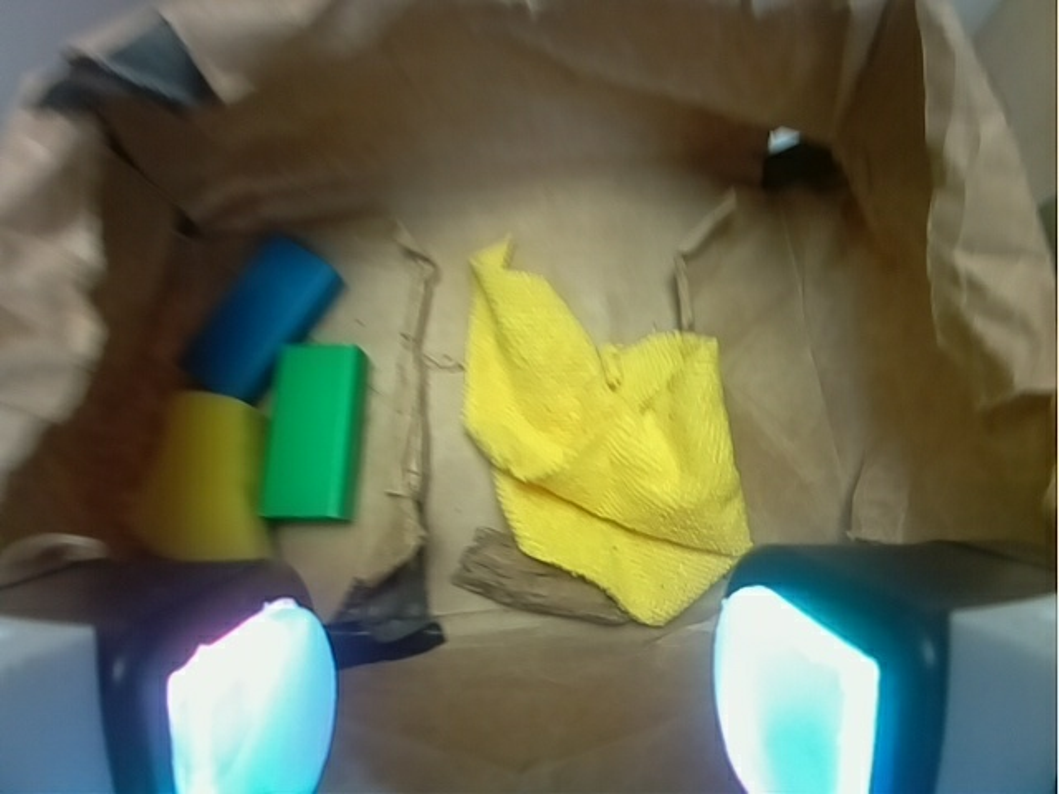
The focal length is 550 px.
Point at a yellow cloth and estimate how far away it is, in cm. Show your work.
Location: (604, 442)
Edge pixels: (483, 450), (723, 409)
Span in pixels = √((723 − 483)² + (450 − 409)²) = 243 px
Physical span ≈ 7.9 cm
Depth = focal length × physical span / span in pixels = 550 × 7.9 / 243 = 17.9 cm
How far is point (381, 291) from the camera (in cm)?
21.4
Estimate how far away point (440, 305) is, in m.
0.215
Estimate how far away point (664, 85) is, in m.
0.178
